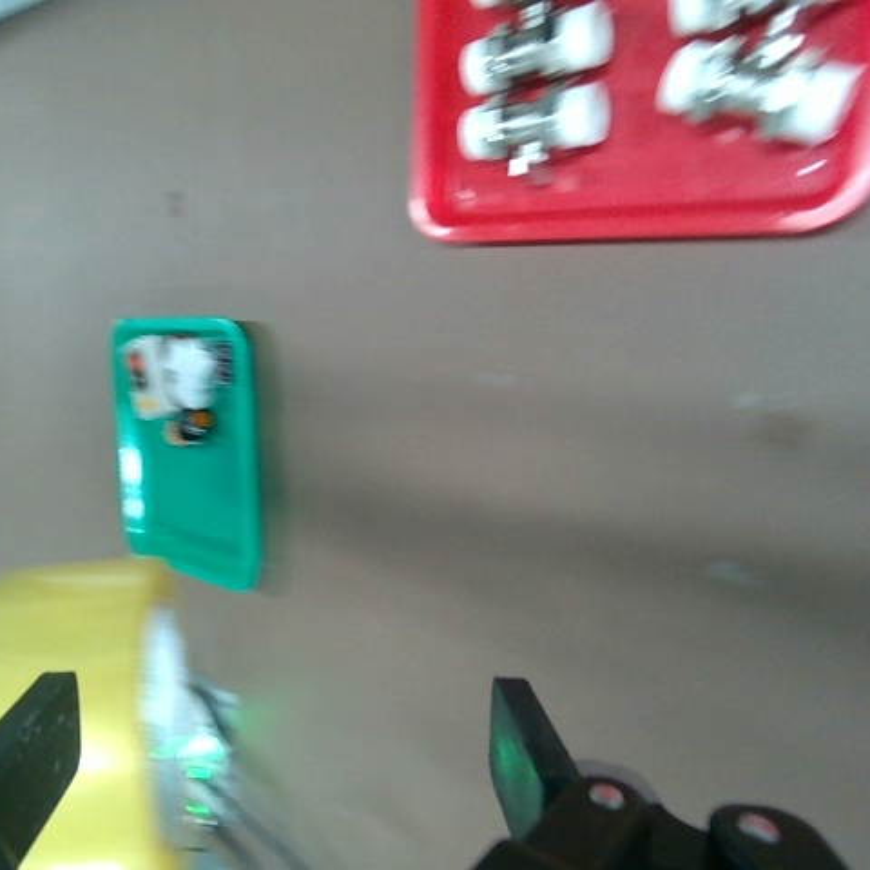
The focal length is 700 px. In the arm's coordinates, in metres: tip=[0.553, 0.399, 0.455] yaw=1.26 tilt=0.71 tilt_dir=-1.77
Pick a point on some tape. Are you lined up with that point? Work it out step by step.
Tape: at (107, 653)
Spot straight below the gripper: (729, 424)
Offset right in the picture ≈ -0.065 m
Offset up in the picture ≈ -0.008 m
Picture right, in the arm's axes = (cos(yaw), sin(yaw)) = (cos(1.26), sin(1.26)) = (0.306, 0.952)
Picture up, in the arm's axes = (-sin(yaw), cos(yaw)) = (-0.952, 0.306)
Move = offset right × picture right + offset up × picture up = -0.065 × (0.306, 0.952) + (-0.008) × (-0.952, 0.306) = (-0.012, -0.064) m
Target = tip + move = (0.553, 0.399) + (-0.012, -0.064) = (0.541, 0.335) m
Distance to move = √((-0.012)² + (-0.064)²) = 0.065 m
Lined up (within 0.02 m)? 0.065 ≥ 0.02, so no
